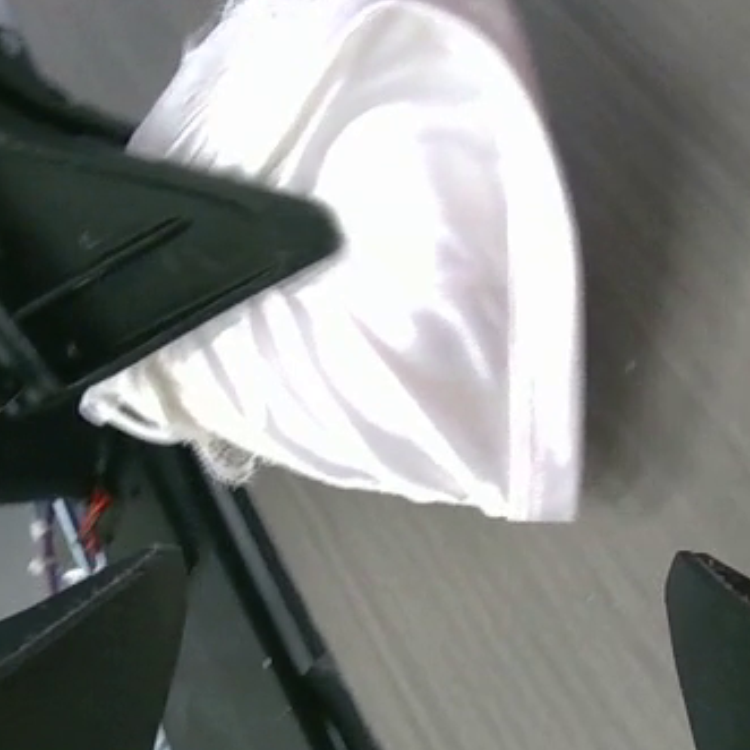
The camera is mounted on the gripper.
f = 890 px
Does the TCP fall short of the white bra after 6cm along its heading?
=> Yes.
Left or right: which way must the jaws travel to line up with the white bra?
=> left
